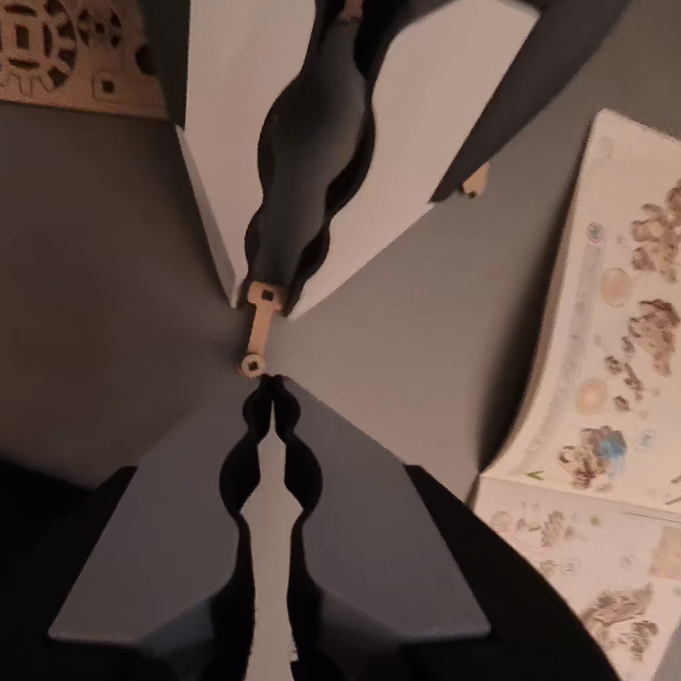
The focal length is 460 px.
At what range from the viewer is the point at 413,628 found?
0.201 ft

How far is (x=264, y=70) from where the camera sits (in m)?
0.109

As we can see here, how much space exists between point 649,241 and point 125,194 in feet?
0.677

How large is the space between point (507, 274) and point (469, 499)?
0.098 m

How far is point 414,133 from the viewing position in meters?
0.119

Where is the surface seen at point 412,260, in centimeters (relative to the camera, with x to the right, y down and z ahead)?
(2.6, -2.8, 19.4)

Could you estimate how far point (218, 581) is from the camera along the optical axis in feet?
0.211

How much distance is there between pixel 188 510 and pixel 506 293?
0.548 ft

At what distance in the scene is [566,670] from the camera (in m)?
0.058

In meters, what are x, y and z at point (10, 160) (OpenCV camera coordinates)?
(-0.107, -0.057, 0.147)

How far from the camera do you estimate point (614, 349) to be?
8.21 inches

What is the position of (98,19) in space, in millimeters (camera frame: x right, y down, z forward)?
(-76, -97, 152)

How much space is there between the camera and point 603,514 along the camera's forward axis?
230 millimetres

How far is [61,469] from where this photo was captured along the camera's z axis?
0.503 ft

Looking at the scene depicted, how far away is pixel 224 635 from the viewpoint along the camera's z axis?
6.5 cm

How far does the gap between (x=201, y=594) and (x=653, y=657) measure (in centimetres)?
29.7
